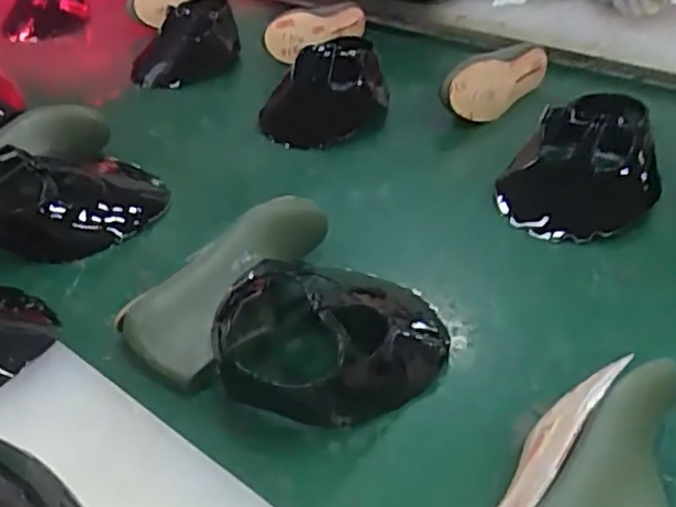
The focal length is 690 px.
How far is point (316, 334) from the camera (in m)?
0.485
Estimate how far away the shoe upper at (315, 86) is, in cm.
86.5
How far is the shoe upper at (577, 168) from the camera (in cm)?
67.3
